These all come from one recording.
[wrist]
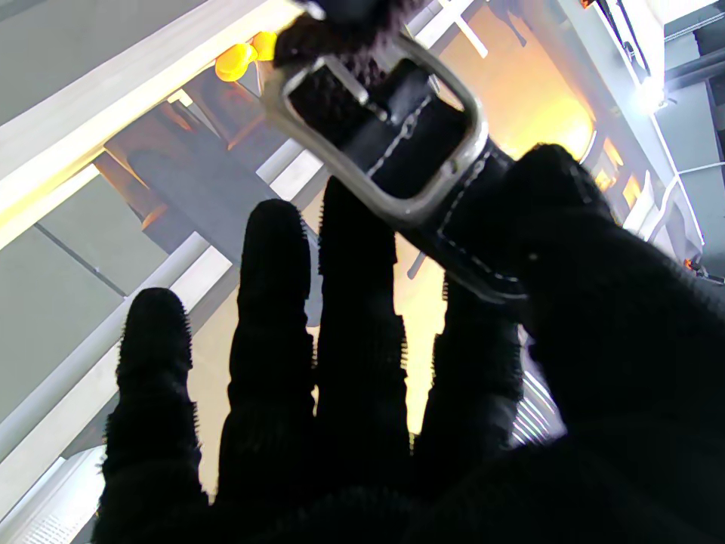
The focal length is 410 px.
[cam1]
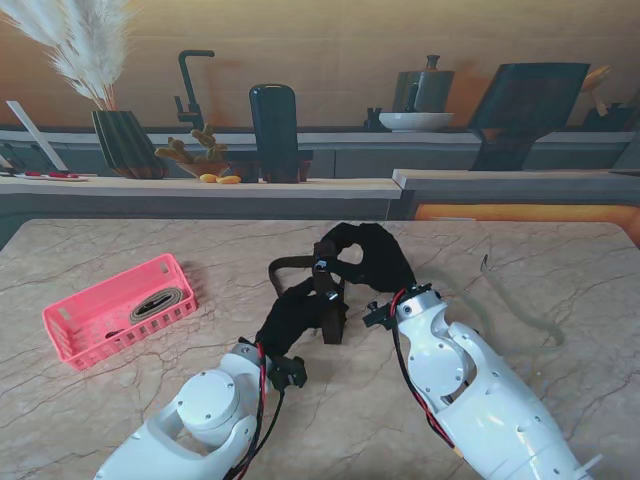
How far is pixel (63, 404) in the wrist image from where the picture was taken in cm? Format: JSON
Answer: {"value_cm": 29.5}
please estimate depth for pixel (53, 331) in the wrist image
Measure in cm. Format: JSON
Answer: {"value_cm": 29.8}
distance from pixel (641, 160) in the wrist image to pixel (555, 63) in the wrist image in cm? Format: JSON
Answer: {"value_cm": 34.7}
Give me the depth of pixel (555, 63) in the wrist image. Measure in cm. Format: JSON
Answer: {"value_cm": 83.2}
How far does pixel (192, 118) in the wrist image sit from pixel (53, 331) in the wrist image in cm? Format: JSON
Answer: {"value_cm": 22.4}
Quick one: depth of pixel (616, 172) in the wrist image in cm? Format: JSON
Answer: {"value_cm": 91.0}
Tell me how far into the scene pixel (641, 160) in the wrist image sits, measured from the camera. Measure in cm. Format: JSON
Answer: {"value_cm": 99.3}
